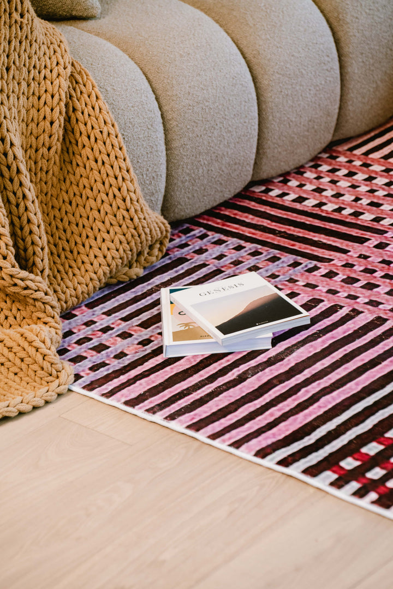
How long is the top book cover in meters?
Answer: Maybe 0.27 m.
